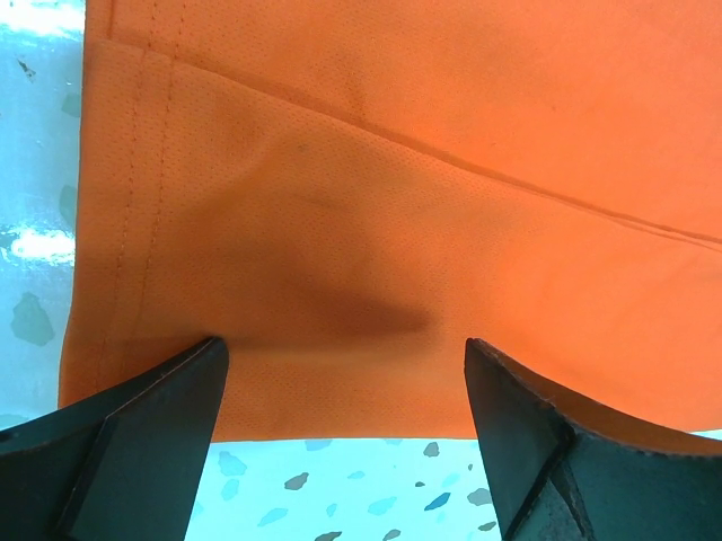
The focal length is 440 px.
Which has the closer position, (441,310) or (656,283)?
(441,310)

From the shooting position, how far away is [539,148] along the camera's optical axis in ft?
0.541

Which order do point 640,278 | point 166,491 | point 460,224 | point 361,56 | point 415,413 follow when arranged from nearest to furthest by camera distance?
point 166,491 → point 361,56 → point 460,224 → point 415,413 → point 640,278

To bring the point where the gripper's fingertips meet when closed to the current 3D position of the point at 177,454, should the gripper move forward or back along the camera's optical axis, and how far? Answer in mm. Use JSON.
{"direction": "back", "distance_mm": 41}

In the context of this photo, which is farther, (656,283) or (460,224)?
(656,283)

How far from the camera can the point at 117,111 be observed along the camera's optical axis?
0.111 m

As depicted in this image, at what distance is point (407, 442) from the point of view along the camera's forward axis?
0.204m

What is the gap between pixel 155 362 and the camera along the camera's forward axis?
0.461 feet

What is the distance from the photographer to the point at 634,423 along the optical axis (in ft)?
0.257

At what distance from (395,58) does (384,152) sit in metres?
0.028

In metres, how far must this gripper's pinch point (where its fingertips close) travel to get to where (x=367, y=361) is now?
0.025

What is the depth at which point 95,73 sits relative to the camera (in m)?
0.107

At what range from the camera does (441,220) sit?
15.8cm

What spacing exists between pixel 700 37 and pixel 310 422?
8.43 inches

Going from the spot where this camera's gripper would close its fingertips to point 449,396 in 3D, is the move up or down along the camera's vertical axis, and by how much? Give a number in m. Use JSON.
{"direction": "down", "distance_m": 0.030}

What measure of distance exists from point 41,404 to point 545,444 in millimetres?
147

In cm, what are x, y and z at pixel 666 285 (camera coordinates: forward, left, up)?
(22.3, -15.3, -0.6)

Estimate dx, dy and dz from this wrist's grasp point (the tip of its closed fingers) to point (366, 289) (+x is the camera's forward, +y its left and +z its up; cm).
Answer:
(0.8, -0.7, 1.9)

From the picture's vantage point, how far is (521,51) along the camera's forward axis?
14.6 centimetres

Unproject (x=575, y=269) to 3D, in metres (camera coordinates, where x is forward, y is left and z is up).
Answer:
(0.195, -0.093, 0.002)

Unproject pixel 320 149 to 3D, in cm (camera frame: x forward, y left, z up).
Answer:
(13.3, 1.4, 3.8)

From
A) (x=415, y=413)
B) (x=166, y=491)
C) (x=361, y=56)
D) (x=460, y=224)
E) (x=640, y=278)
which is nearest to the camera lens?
(x=166, y=491)

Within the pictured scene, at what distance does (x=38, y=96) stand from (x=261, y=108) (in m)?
0.054

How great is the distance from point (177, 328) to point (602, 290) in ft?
0.608

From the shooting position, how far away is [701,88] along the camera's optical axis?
0.180 metres

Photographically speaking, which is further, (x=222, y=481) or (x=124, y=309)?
(x=222, y=481)

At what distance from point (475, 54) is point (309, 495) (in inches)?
7.39
